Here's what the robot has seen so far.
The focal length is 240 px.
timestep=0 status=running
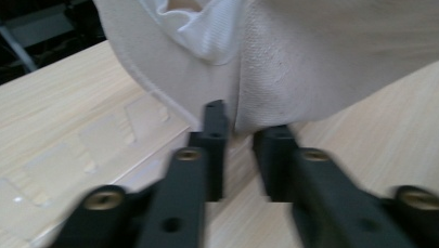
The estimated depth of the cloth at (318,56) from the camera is 8.4 centimetres.
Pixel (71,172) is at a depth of 18.7 centimetres.
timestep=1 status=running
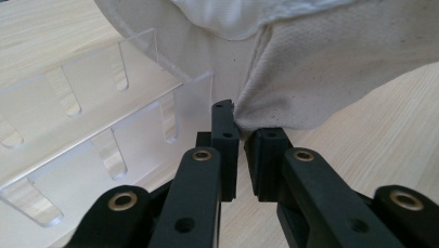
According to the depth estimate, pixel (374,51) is 7.5 centimetres from the camera.
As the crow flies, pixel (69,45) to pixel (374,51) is 29.9 centimetres.
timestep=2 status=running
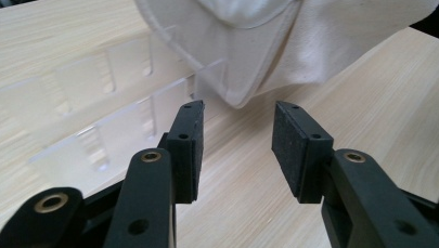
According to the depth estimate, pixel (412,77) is 30.1 centimetres from the camera.
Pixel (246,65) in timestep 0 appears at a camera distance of 8.4 centimetres.
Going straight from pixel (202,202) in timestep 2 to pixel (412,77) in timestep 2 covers 31.6 centimetres.
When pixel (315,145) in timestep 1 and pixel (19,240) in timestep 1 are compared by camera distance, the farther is pixel (315,145) in timestep 1.
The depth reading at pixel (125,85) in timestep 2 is 21.6 centimetres.
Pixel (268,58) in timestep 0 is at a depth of 8.2 centimetres.
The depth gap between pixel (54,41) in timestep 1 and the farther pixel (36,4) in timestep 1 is 4.9 centimetres.
